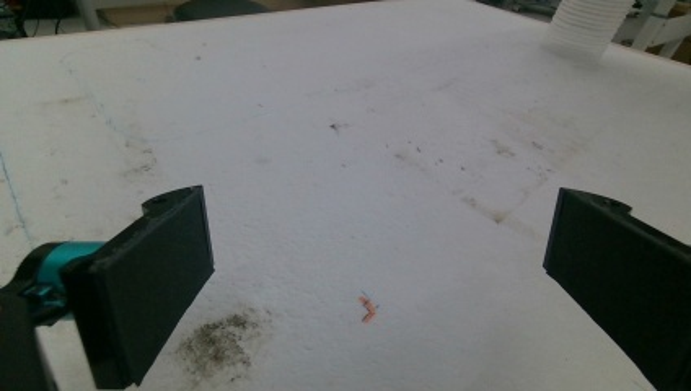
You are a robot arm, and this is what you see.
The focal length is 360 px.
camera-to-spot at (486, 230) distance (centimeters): 18.2
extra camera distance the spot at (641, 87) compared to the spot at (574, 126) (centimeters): 9.5
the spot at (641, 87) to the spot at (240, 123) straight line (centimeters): 42.7
